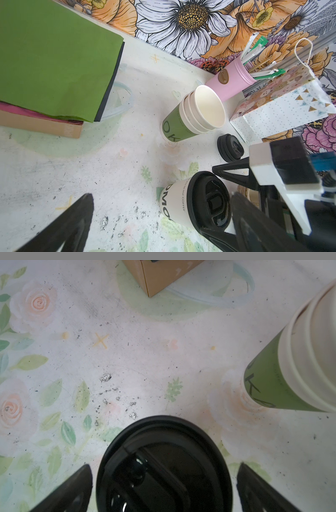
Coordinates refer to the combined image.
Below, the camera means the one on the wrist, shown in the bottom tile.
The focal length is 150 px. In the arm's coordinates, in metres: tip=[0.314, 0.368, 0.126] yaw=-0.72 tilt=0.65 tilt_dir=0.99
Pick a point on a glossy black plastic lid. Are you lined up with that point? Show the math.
Glossy black plastic lid: pixel (164, 465)
Going straight down, the gripper lands at: (162, 472)
Offset right in the picture ≈ 0.002 m
Offset up in the picture ≈ 0.007 m
Picture right, in the arm's axes = (cos(yaw), sin(yaw)) = (cos(-0.72), sin(-0.72)) = (0.752, -0.659)
Picture up, in the arm's axes = (-sin(yaw), cos(yaw)) = (0.659, 0.752)
Move = offset right * picture right + offset up * picture up = 0.002 * (0.752, -0.659) + 0.007 * (0.659, 0.752) = (0.006, 0.004) m
Target = tip + move = (0.314, 0.368) + (0.006, 0.004) = (0.320, 0.372) m
Length of the move = sqrt(0.006^2 + 0.004^2) = 0.007 m
Lined up (within 0.02 m)? 0.007 < 0.02, so yes
